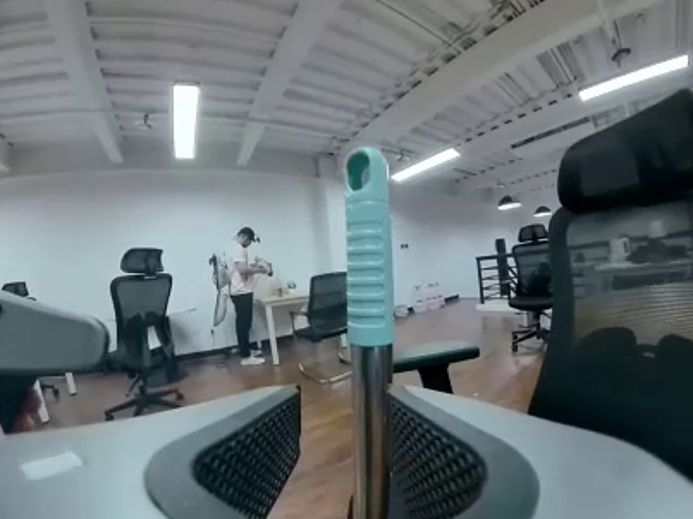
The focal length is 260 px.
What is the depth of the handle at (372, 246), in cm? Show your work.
Actual size ≈ 2.1 cm
Endpoints: (346, 247), (390, 246)
Size in the image = √((390 − 346)² + (247 − 246)²) = 44 px
Distance from the camera = focal length × actual size / size in the image = 260 × 2.1 / 44 = 12.4 cm
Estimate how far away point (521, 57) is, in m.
1.623
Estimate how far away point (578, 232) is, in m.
0.431
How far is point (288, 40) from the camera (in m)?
1.693
